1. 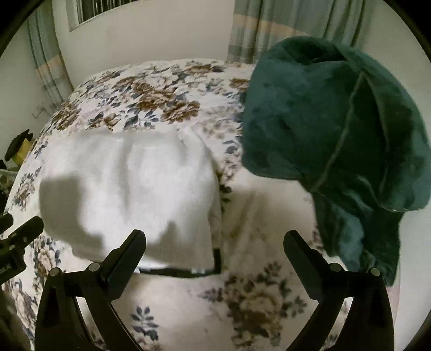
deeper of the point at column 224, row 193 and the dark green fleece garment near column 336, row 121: the point at column 224, row 193
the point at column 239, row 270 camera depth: 33.6 cm
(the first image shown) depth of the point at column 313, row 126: 22.4 cm
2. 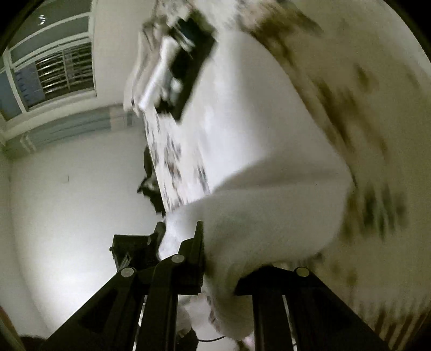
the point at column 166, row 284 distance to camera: 6.0 cm
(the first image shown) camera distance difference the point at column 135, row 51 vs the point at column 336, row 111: 51.0 cm
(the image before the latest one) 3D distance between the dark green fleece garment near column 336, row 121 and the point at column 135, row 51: 115.0 cm
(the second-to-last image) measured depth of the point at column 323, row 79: 23.7 cm
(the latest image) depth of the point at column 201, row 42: 29.1 cm
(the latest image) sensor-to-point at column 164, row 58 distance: 32.8 cm
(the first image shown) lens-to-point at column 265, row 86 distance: 27.4 cm
